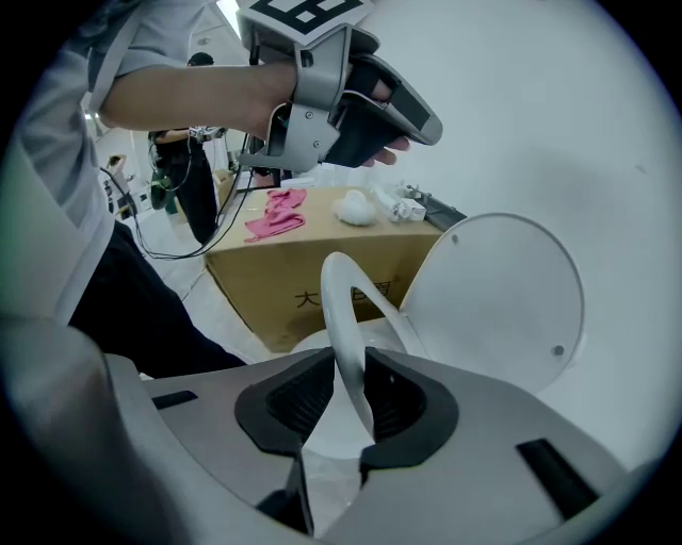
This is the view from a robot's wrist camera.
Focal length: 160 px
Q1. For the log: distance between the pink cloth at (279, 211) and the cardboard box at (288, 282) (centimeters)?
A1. Approx. 23.7 cm

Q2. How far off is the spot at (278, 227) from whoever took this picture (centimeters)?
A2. Approx. 41.9 cm

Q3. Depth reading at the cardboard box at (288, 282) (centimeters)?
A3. Approx. 45.1 cm

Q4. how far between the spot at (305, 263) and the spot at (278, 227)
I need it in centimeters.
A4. Approx. 12.9 cm

